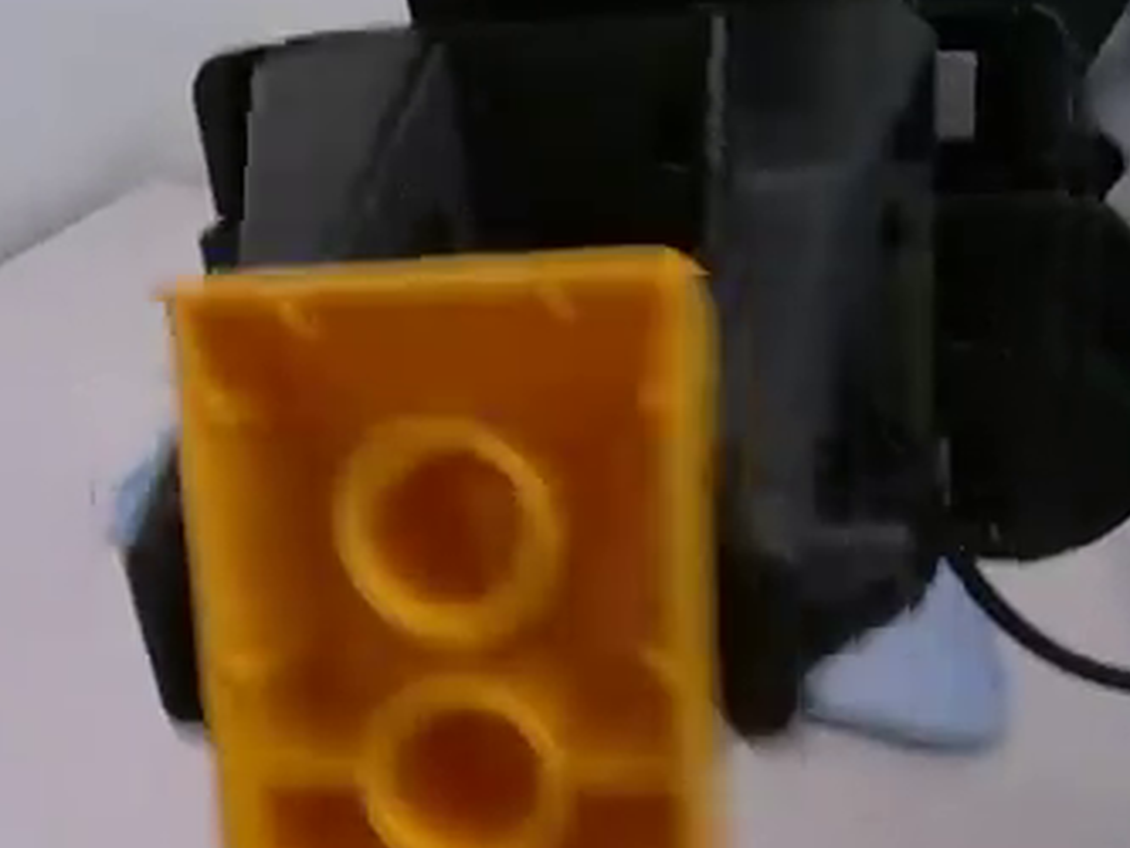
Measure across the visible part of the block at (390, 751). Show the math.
Real span ≈ 2.8 cm
Opposite edges: (215, 753), (714, 748)
Span in pixels = √((714 - 215)² + (753 - 748)²) = 499 px
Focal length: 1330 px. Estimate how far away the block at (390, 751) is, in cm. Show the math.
Depth = focal length · real span / span in pixels = 1330 · 2.8 / 499 = 7.5 cm
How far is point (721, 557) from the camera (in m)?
0.08
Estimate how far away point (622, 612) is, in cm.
7.6
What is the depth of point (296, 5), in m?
0.96
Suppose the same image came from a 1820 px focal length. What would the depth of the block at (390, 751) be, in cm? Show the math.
Depth = focal length · real span / span in pixels = 1820 · 2.8 / 499 = 10.2 cm
